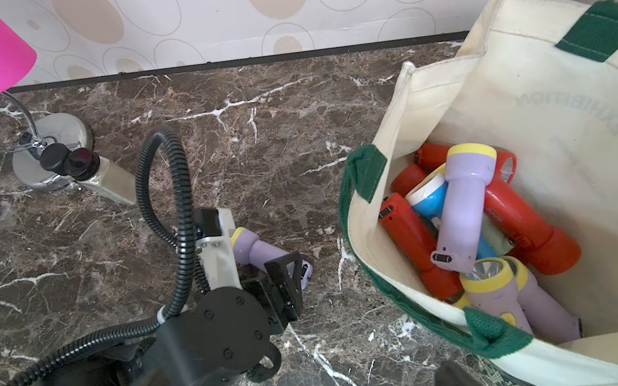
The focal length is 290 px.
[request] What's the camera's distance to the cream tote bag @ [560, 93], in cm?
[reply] approximately 28.7 centimeters
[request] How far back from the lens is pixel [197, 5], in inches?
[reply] approximately 20.1 inches
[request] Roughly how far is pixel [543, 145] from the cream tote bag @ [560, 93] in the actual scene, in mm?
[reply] approximately 53 millimeters
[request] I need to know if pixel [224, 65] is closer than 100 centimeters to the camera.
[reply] yes
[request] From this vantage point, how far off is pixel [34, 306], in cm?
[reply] approximately 43.3 centimeters
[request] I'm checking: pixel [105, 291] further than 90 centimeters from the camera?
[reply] no
